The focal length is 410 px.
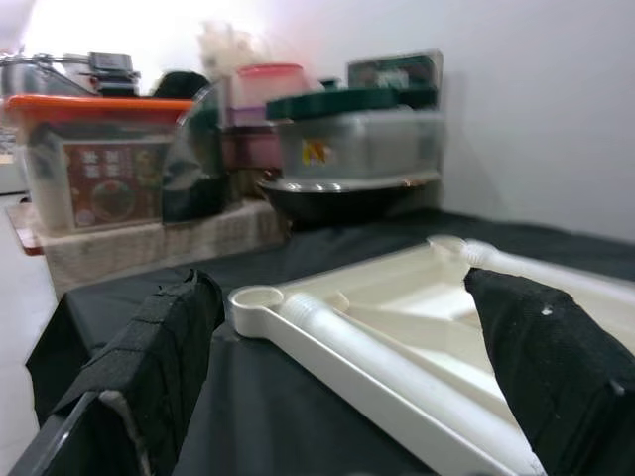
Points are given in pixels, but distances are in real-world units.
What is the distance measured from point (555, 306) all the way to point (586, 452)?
2.4 cm

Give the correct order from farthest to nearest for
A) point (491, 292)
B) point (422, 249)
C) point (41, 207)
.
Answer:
point (41, 207) → point (422, 249) → point (491, 292)

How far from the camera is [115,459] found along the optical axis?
0.06 m

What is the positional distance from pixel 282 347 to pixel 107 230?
669 mm

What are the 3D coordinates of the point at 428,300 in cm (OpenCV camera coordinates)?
(12.4, 7.7, 49.3)

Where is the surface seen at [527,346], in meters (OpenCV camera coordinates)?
(0.040, 0.021, 0.080)

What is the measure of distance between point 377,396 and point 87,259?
77.4 centimetres

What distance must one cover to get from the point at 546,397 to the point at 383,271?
44.1 centimetres

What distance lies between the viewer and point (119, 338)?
72mm

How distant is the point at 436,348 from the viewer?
38.7 centimetres

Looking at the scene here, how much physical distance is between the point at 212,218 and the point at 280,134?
267 millimetres

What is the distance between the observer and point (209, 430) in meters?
0.29

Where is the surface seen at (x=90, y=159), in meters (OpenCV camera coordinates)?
(-0.502, -0.167, 0.862)

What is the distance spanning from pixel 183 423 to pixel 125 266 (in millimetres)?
911

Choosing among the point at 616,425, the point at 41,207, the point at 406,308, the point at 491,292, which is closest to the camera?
the point at 616,425

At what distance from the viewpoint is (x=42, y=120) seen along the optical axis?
81.0 centimetres

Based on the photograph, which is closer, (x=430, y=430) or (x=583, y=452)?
(x=583, y=452)

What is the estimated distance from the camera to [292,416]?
0.31 meters

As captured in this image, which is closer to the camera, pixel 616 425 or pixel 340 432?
pixel 616 425

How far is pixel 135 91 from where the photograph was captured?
3.146 feet

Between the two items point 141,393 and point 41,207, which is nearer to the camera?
point 141,393

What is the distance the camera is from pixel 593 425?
6.4cm

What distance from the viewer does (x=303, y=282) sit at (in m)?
0.48
